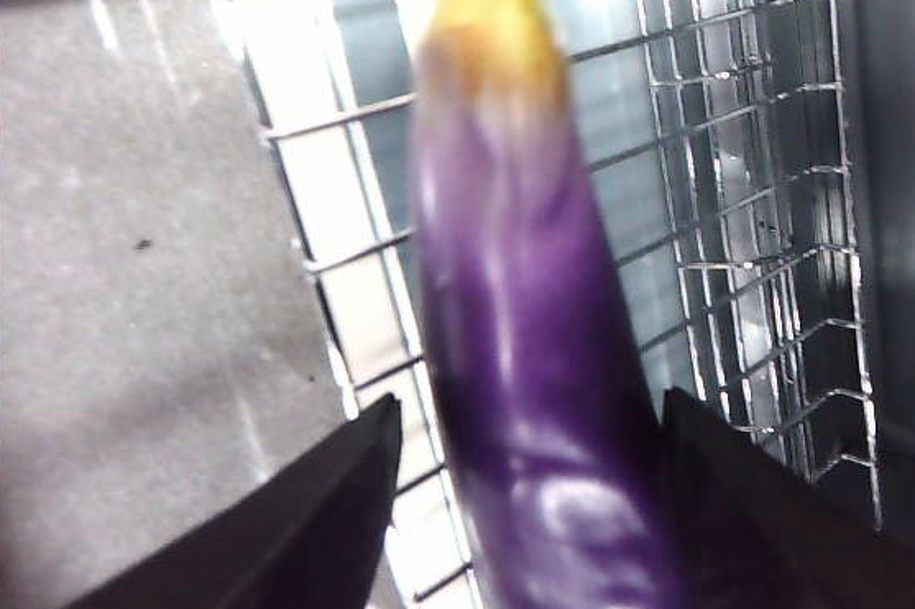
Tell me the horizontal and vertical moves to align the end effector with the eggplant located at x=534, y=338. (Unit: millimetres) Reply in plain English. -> Translate 0 millimeters left and 17 millimeters up.
